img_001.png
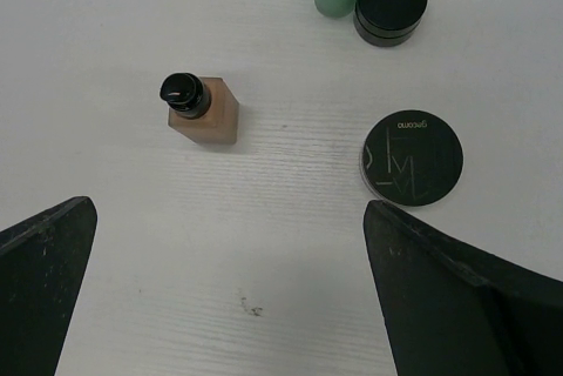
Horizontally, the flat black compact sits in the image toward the right.
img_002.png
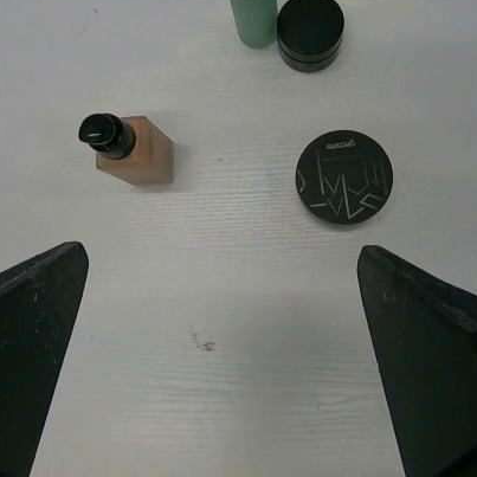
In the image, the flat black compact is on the right.
